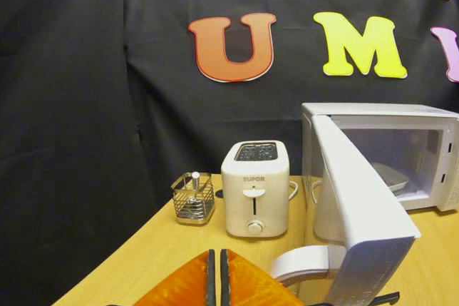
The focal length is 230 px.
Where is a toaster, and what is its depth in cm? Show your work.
Position in the image: (256, 187)
Edges: (222, 191), (290, 188)
Size in pixels = √((290 − 222)² + (191 − 188)²) = 68 px
Actual size ≈ 11.7 cm
Depth = focal length × actual size ÷ size in pixels = 230 × 11.7 ÷ 68 = 39.6 cm
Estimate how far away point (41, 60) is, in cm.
46.3
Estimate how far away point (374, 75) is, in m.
0.621
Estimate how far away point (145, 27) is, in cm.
70.2
